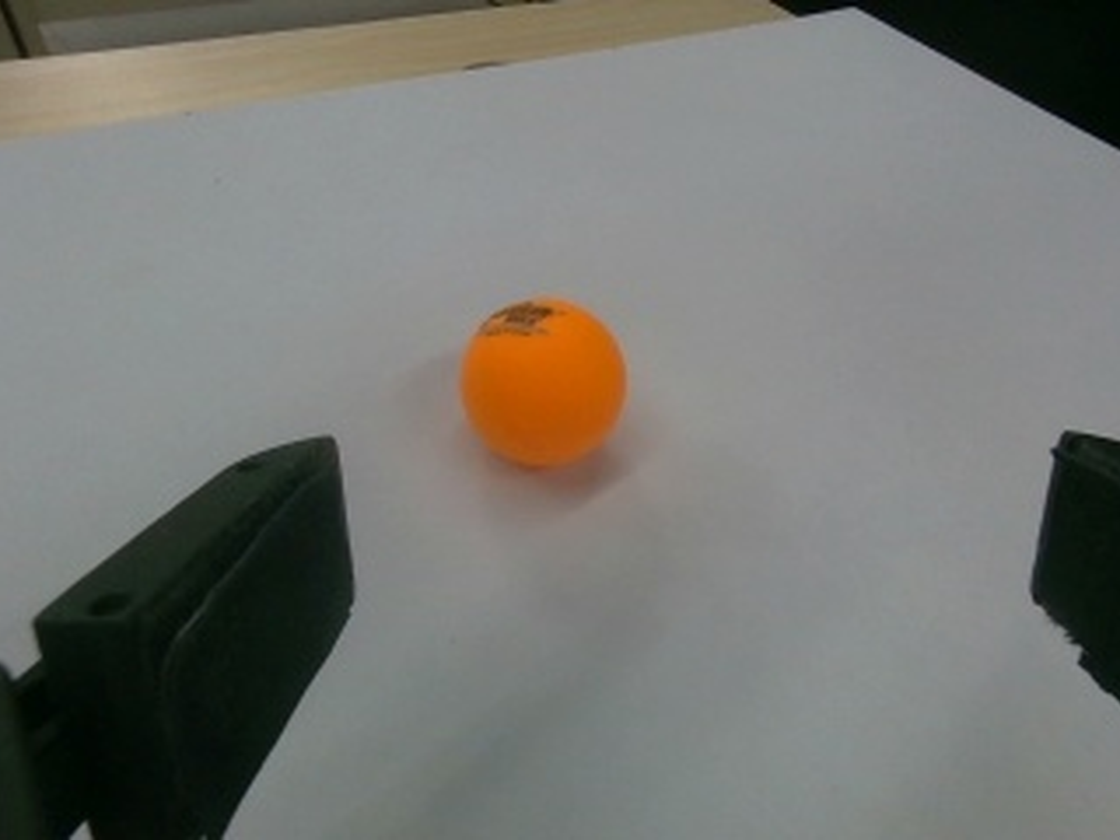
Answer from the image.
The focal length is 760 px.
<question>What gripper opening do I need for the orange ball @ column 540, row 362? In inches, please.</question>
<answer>~1.5 inches.</answer>
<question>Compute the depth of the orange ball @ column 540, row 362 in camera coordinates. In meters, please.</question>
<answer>~0.168 meters.</answer>
